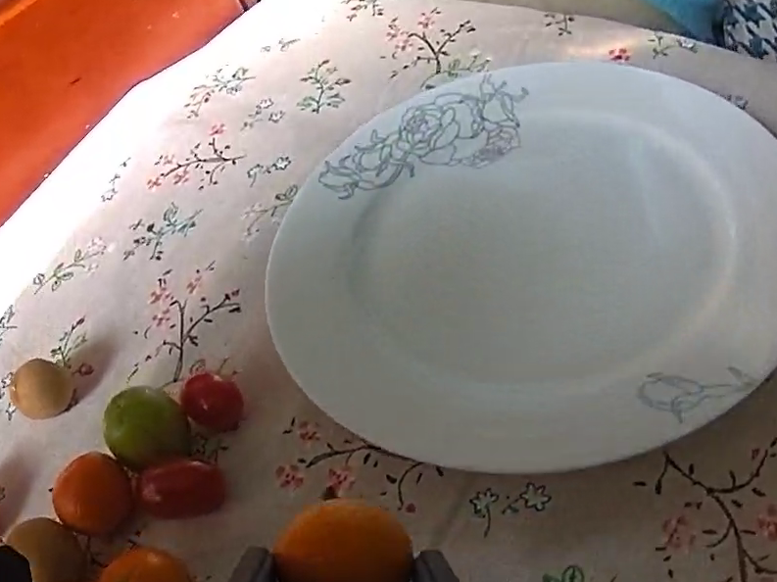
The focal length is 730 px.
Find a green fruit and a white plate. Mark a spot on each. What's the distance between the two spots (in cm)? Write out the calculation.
Green fruit: at (145, 423), depth: about 24.1 cm
White plate: at (543, 265), depth: about 24.8 cm
Offset across the image: about 14.8 cm
Depth offset = 24.8 - 24.1 = 0.7 cm
Straight-line distance = sqrt(offset across the image^2 + depth offset^2) = sqrt(14.8^2 + 0.7^2) = 14.8 cm
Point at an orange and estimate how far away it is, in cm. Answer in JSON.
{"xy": [341, 560], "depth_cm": 13.6}
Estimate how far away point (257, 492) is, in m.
0.239
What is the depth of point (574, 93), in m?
0.285
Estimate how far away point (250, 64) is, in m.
0.418
